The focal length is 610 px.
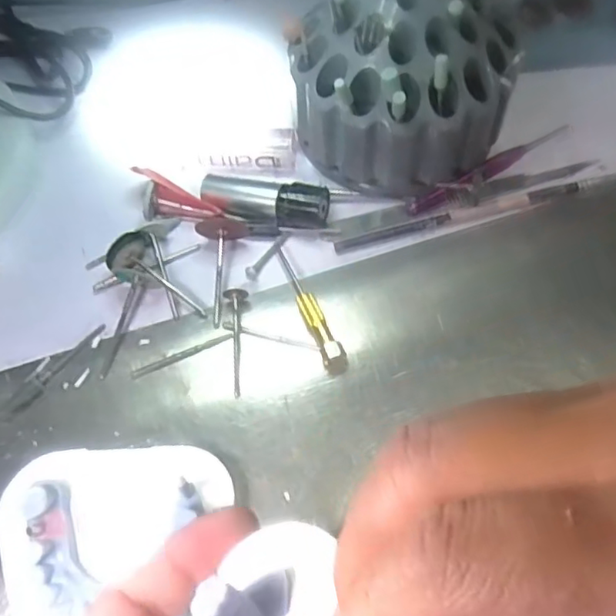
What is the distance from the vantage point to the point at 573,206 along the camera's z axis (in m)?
0.286

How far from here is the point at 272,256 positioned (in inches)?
11.03

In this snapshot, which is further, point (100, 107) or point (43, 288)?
point (100, 107)

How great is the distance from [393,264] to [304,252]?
41 mm

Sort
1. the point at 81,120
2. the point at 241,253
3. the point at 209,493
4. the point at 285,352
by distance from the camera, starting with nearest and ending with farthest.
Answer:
the point at 209,493 → the point at 285,352 → the point at 241,253 → the point at 81,120

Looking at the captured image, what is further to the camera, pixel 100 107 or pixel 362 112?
pixel 100 107

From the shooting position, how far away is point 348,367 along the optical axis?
0.821 ft

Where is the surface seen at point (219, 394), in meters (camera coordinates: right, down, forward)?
(-0.035, 0.035, 0.246)

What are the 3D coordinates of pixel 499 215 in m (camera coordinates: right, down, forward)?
(0.089, -0.043, 0.284)

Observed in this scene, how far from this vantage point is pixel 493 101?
26.7cm

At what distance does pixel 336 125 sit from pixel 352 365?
105 millimetres

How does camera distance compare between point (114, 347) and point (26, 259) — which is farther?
point (26, 259)

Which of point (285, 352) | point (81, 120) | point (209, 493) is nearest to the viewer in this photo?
point (209, 493)

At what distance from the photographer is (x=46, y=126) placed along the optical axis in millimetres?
324

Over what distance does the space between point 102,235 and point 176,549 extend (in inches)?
6.83

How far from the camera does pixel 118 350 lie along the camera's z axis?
0.258 m

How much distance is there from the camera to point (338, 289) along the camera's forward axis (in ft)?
0.884

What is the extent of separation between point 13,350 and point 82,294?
37 millimetres

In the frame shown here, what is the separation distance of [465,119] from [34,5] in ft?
0.897

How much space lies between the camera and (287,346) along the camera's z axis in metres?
0.255

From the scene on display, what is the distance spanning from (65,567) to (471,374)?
162 millimetres

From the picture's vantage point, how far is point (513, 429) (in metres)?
0.109

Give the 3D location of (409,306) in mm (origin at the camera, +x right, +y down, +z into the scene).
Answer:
(44, -1, 263)
